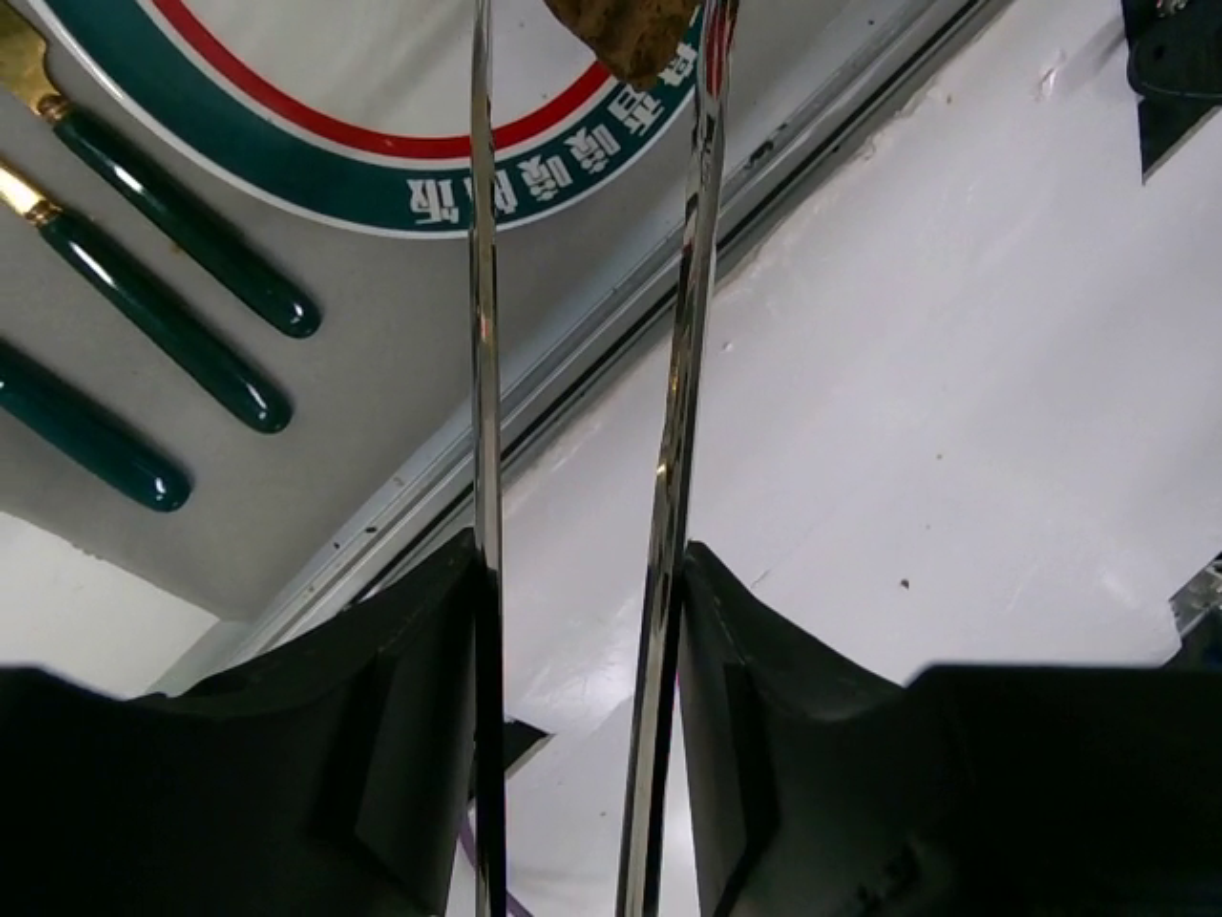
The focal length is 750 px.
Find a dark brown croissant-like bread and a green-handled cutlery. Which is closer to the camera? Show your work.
Dark brown croissant-like bread: pixel (634, 37), depth ≈ 18.8 cm
Green-handled cutlery: pixel (117, 276), depth ≈ 21.0 cm
Comparison: 18.8 < 21.0
Answer: dark brown croissant-like bread
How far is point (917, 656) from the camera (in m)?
0.49
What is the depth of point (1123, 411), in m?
0.45
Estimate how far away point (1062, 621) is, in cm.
54.5
